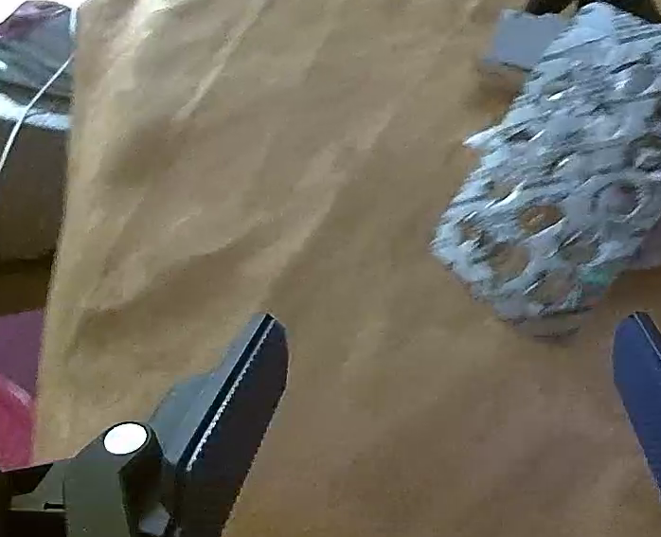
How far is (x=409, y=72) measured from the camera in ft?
0.755

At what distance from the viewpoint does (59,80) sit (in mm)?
731

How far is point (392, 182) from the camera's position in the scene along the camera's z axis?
0.643ft

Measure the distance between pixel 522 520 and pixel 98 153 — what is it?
19.9cm

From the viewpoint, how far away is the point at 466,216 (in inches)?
6.67

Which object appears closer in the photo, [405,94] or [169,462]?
[169,462]

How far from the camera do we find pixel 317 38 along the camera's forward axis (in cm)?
25.0

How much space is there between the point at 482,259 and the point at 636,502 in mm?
82

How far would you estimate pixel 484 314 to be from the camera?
16.4cm

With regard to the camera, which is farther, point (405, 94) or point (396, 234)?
point (405, 94)

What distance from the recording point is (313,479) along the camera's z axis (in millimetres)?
143

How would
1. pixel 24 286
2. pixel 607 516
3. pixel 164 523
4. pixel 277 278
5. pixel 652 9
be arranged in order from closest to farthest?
pixel 164 523, pixel 607 516, pixel 277 278, pixel 652 9, pixel 24 286

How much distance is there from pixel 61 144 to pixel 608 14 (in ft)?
2.537

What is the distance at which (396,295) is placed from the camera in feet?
0.561

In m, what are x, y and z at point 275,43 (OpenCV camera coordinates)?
(-0.028, -0.100, 0.250)

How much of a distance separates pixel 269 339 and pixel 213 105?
0.145m

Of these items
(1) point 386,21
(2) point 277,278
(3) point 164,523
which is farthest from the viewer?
(1) point 386,21

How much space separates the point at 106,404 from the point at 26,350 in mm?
364

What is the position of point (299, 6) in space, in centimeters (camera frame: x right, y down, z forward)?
(-1.9, -12.7, 26.8)

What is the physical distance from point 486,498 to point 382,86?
6.32 inches

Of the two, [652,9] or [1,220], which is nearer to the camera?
[652,9]

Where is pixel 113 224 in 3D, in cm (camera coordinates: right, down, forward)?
(-7.7, -1.3, 19.7)

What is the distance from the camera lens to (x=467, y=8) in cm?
25.7
